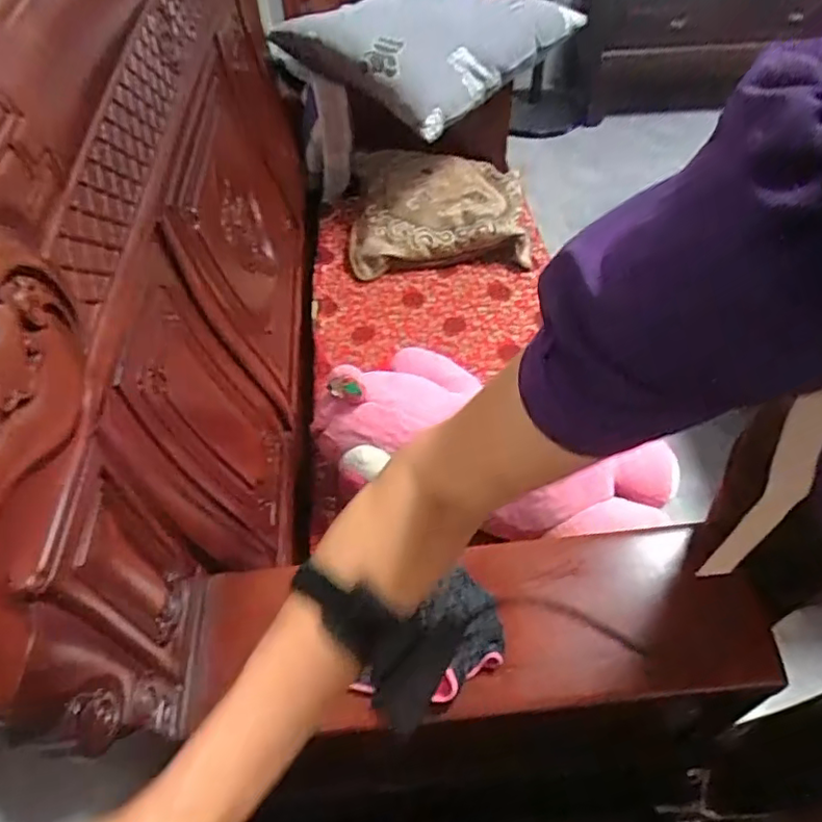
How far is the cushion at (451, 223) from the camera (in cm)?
142.3
